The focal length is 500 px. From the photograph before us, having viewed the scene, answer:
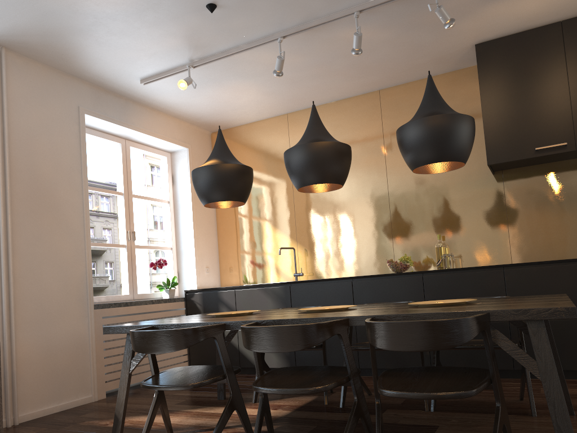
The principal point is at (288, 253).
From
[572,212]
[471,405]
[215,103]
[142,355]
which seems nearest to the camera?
[142,355]

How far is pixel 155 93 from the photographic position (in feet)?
15.7

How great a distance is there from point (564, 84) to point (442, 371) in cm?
295

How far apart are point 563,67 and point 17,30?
4.12m

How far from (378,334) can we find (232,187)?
159cm

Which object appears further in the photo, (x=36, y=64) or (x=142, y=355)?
(x=36, y=64)

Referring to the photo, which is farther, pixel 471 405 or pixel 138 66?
pixel 138 66

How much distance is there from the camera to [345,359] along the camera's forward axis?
89.2 inches

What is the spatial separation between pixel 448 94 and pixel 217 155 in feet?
8.84

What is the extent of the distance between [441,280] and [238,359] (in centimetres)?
215

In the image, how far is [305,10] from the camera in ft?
11.7

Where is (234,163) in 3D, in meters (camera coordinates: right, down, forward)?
(-0.35, -0.58, 3.18)

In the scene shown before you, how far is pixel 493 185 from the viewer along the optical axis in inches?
181

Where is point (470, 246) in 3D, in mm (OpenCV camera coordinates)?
(1707, -74, 4682)

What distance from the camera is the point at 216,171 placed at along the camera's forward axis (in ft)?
10.3

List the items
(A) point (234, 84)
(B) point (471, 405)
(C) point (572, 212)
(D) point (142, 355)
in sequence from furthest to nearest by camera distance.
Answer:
(A) point (234, 84) → (C) point (572, 212) → (B) point (471, 405) → (D) point (142, 355)

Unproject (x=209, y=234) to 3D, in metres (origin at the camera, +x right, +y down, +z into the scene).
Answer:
(-0.93, -0.23, 5.88)

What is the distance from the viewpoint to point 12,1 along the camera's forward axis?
3204mm

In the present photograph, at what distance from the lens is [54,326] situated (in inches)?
155

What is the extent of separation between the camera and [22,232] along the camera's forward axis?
3.77 metres

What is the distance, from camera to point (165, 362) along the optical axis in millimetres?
4995

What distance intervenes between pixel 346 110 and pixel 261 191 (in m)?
1.31

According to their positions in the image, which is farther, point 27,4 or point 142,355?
point 27,4
